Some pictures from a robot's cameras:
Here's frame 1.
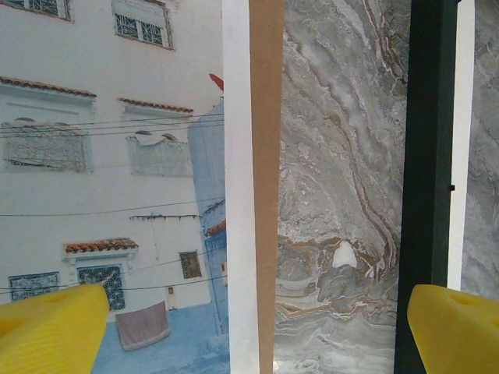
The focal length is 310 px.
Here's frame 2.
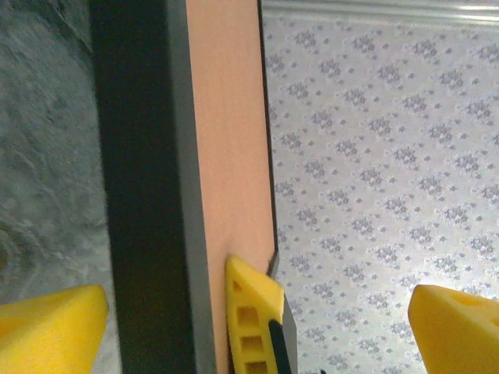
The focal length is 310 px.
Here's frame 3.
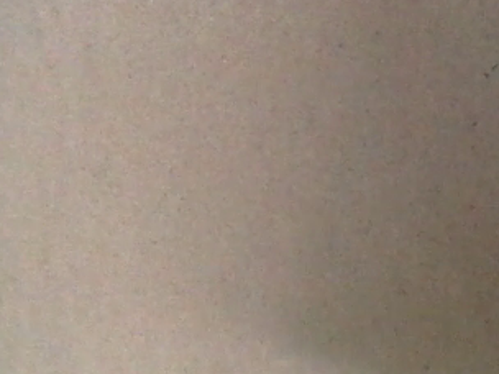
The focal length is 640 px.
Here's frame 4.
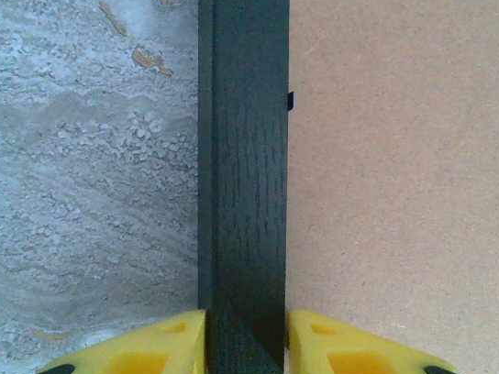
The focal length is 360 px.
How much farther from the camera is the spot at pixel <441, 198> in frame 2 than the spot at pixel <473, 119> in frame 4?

54.6 cm

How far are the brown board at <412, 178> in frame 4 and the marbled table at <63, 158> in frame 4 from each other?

about 10.9 cm

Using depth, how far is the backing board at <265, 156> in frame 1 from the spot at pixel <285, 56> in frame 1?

about 6.3 cm

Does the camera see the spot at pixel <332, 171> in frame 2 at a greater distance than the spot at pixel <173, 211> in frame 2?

yes

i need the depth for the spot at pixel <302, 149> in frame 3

about 11.8 cm

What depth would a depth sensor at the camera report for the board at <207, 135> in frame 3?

about 13.8 cm

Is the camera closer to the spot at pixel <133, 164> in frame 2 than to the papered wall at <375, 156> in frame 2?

yes

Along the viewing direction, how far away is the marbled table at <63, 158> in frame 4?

about 9.4 cm

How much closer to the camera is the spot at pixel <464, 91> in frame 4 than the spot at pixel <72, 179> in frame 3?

5.1 cm

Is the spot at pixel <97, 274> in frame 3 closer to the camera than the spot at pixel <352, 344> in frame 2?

yes

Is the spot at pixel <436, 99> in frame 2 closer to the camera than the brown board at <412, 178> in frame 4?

no

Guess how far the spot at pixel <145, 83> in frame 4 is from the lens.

about 9.8 cm

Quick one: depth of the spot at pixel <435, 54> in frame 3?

about 9.7 cm

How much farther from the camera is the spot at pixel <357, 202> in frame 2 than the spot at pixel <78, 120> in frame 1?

57.5 cm

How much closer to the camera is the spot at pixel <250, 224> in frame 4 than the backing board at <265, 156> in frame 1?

8.5 cm

